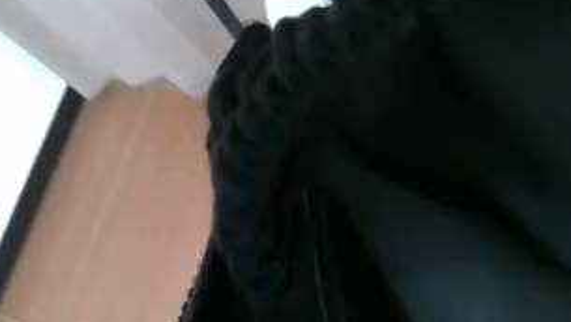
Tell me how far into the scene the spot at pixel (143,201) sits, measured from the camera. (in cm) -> ~175.9 centimetres
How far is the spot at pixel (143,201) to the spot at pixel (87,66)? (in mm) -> ~407 millimetres
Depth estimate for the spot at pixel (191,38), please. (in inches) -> ~57.0 inches
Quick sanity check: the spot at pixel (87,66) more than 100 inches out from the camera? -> No
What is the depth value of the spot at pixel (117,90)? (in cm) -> ~177.9 centimetres
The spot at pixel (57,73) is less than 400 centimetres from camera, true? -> Yes
